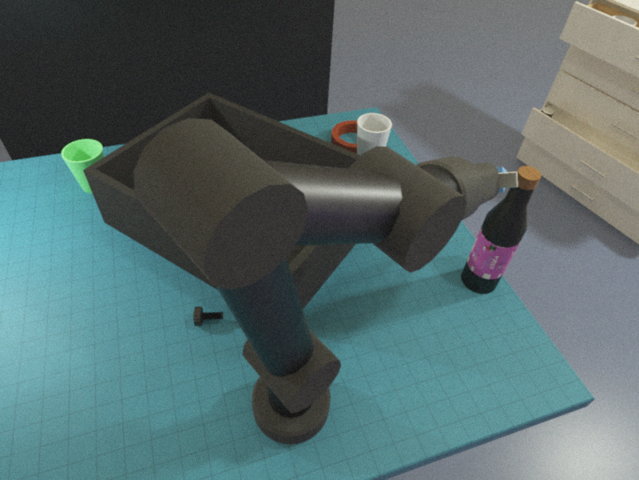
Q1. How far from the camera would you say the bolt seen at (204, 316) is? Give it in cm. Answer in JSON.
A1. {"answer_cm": 70}

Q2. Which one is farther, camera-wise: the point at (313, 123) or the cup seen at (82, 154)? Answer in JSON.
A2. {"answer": "point at (313, 123)"}

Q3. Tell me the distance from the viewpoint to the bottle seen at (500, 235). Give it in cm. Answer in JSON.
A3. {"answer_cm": 68}

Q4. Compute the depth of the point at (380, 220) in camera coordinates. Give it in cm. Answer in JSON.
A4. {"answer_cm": 36}

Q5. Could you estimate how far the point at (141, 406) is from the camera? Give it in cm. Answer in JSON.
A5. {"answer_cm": 62}

